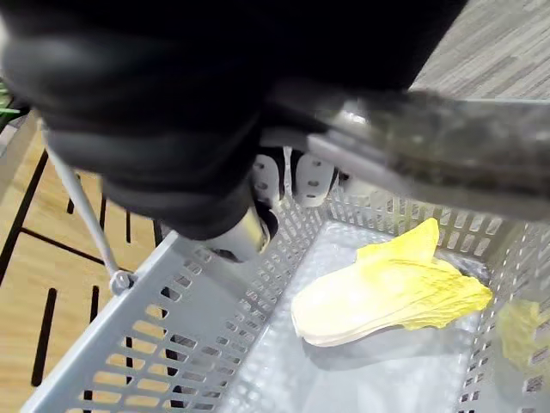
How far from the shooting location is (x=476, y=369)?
213 millimetres

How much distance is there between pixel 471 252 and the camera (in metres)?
0.268

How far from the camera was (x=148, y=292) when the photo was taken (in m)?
0.176

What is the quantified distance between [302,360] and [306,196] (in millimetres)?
241

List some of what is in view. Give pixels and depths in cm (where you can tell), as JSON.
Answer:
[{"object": "basket", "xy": [171, 344], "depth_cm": 20.5}, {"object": "yellow napa cabbage", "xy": [390, 292]}]

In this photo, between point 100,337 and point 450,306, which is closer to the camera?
point 100,337

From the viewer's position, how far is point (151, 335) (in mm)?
186

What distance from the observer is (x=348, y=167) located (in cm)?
6.4

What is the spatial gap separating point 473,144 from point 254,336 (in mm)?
303

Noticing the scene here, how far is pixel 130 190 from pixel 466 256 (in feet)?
1.062

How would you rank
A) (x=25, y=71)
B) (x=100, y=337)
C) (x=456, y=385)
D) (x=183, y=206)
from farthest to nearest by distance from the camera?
1. (x=456, y=385)
2. (x=100, y=337)
3. (x=183, y=206)
4. (x=25, y=71)

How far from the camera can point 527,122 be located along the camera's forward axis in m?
0.047

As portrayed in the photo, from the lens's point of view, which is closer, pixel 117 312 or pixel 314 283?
pixel 117 312

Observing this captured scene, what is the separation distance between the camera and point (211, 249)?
95 millimetres

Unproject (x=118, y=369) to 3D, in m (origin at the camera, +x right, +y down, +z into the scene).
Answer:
(-0.096, 0.098, 0.166)

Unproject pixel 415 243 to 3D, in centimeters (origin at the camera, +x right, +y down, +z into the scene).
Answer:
(14.8, 2.6, 26.1)

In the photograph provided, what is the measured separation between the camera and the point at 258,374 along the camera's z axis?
0.288 metres

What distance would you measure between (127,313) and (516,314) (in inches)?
9.99
